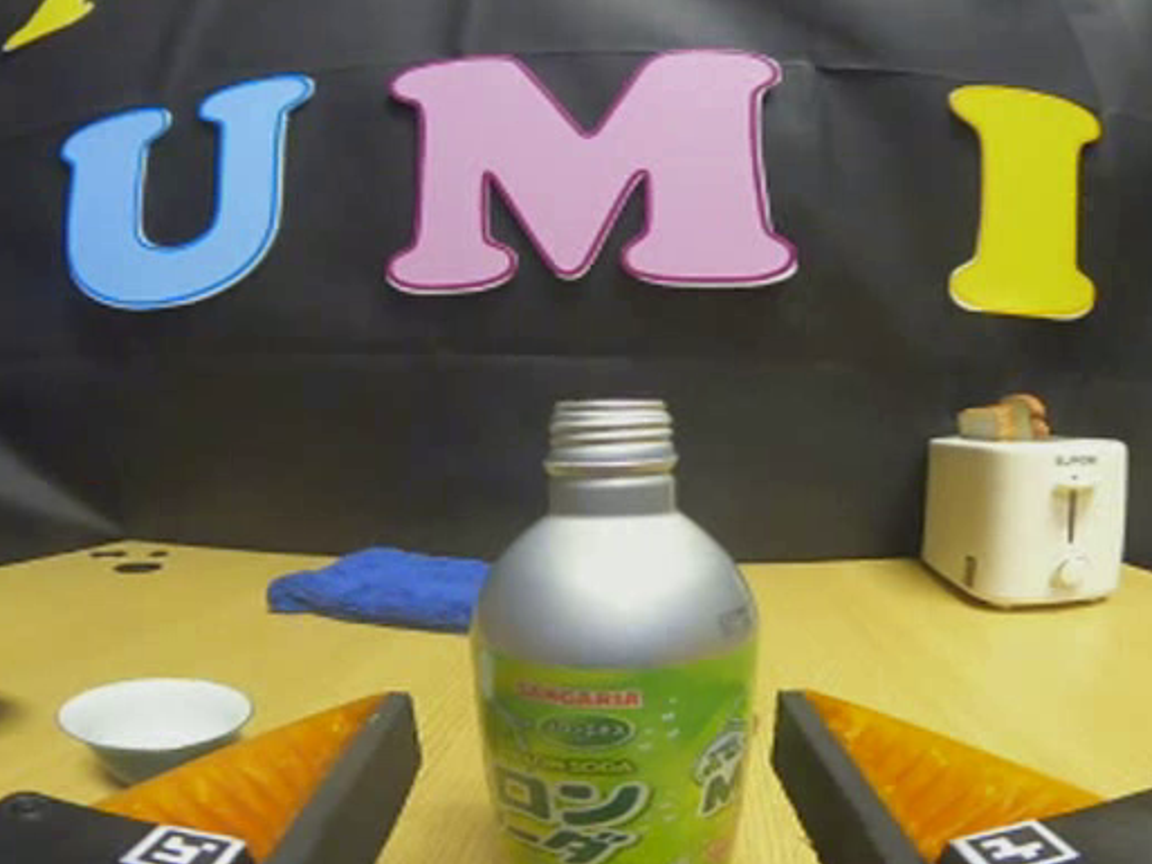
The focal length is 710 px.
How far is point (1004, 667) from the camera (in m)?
0.370
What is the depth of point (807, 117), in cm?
56.6
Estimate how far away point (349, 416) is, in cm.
65.0
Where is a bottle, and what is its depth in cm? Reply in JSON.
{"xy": [616, 620], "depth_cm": 14.3}
